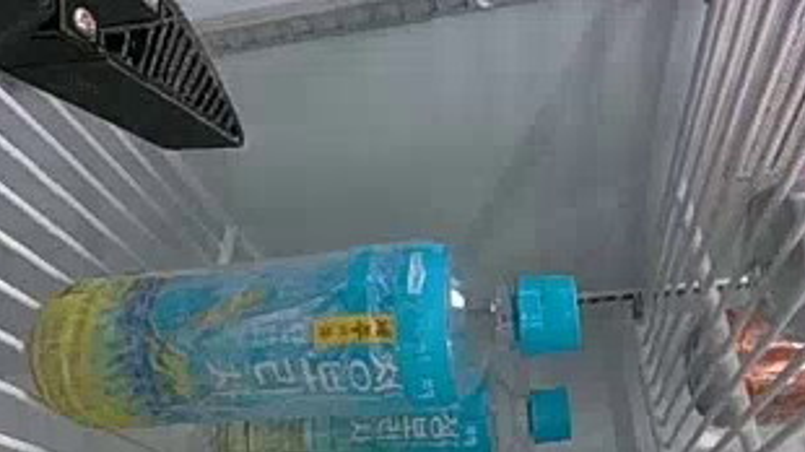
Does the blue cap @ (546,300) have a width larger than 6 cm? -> no
